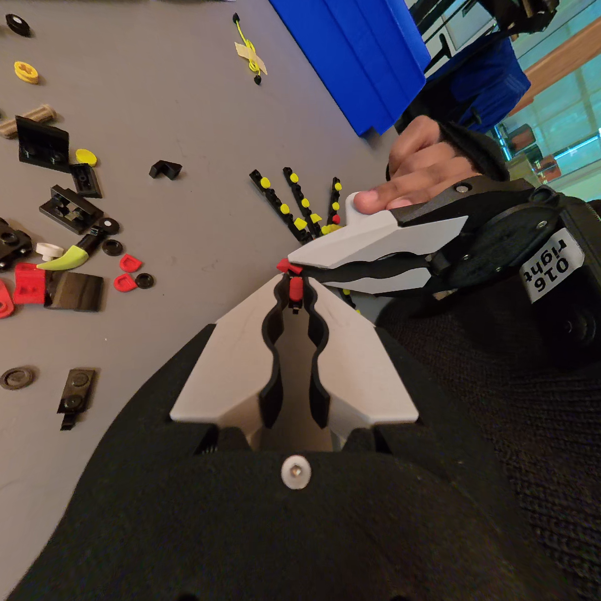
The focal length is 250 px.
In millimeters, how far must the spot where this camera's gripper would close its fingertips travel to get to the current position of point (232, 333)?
71

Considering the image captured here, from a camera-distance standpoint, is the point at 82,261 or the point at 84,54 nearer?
the point at 82,261

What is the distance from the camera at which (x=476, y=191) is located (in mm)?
128

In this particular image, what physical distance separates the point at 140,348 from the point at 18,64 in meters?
0.142

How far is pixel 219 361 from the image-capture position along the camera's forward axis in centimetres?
7.9

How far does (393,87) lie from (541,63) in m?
2.592

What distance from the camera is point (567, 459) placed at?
129 millimetres

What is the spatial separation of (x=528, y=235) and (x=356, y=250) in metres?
0.111

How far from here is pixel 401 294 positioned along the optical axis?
194mm

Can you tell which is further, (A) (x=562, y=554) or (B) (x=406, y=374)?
(A) (x=562, y=554)

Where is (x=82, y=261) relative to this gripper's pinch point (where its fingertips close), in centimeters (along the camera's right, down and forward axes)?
(-9.7, -0.3, -4.1)

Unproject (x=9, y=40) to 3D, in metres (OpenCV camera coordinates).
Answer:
(-0.138, -0.123, 0.119)

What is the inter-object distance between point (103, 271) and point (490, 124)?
2.676 m

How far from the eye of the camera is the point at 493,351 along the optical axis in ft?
0.608

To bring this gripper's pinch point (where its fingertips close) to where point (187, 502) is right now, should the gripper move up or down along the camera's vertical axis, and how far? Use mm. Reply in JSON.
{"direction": "down", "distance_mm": 51}

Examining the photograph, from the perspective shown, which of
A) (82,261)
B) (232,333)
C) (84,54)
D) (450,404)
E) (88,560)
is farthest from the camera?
(84,54)

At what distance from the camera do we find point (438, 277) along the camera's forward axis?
0.605ft

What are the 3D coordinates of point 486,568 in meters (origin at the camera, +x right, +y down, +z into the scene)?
(0.029, 0.042, 0.039)

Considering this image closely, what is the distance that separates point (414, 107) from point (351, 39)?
1.991 m

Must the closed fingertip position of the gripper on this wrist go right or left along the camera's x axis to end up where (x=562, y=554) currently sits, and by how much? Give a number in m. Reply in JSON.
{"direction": "right", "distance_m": 0.111}

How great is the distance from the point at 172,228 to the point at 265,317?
0.299ft

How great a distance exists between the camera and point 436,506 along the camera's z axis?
46mm

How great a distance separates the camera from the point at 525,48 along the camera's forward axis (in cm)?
363.9

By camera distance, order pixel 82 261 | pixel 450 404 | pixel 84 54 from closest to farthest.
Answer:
pixel 450 404 → pixel 82 261 → pixel 84 54

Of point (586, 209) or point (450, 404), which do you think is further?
point (586, 209)

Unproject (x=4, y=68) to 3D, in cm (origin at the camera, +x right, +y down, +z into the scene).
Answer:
(-13.5, -10.6, 11.5)

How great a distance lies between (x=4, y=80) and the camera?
4.48 inches
